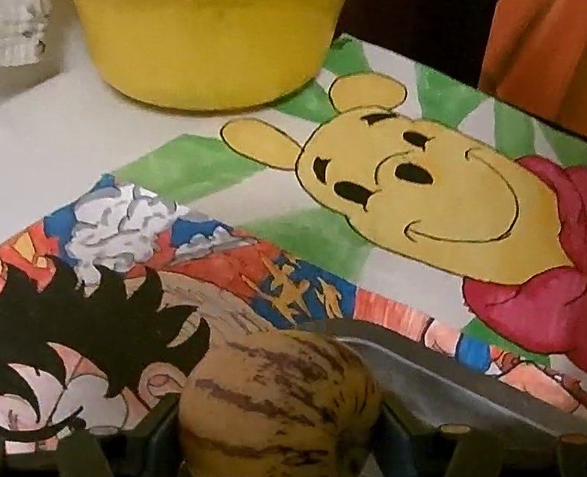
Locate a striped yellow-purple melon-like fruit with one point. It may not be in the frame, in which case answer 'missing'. (278, 419)
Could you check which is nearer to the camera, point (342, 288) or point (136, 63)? point (342, 288)
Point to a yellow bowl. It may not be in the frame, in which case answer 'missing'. (211, 53)
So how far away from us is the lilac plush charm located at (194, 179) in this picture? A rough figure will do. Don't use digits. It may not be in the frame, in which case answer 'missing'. missing
